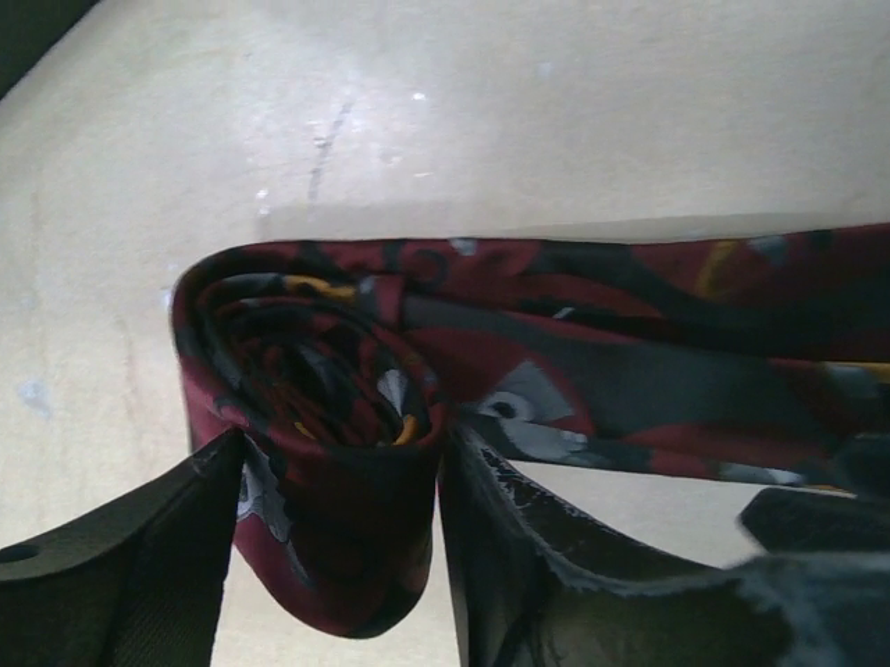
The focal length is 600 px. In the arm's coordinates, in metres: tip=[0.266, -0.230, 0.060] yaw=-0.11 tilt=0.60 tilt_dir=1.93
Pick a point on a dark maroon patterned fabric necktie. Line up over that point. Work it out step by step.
Dark maroon patterned fabric necktie: pixel (704, 357)
Spot straight below the gripper: (351, 440)
Error right in the picture ≈ 0.082 m
Error up in the picture ≈ 0.020 m
Picture right, in the arm's axes = (cos(yaw), sin(yaw)) = (cos(-0.11), sin(-0.11)) = (0.994, -0.110)
Picture up, in the arm's axes = (-sin(yaw), cos(yaw)) = (0.110, 0.994)
Move = error right · picture right + error up · picture up = 0.082 · (0.994, -0.110) + 0.020 · (0.110, 0.994) = (0.084, 0.011) m
Goal = tip + move = (0.266, -0.230) + (0.084, 0.011) = (0.350, -0.219) m
Distance to move = √(0.084² + 0.011²) = 0.085 m
Already lined up (within 0.02 m)? 0.085 ≥ 0.02, so no
